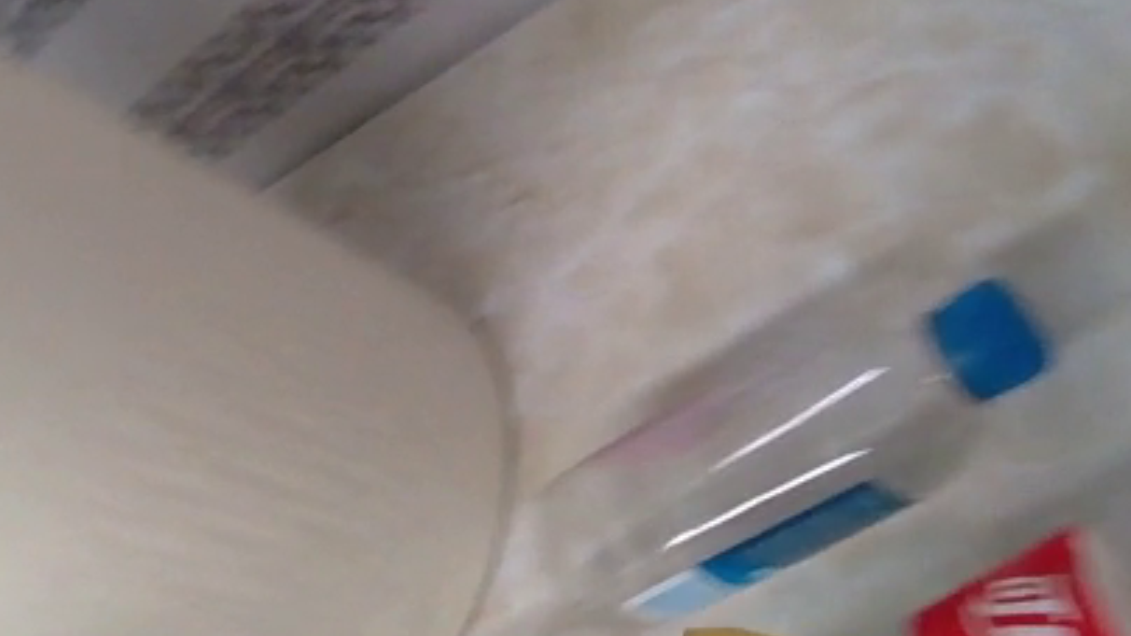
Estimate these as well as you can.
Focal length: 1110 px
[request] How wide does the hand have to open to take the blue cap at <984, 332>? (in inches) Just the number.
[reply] 0.9
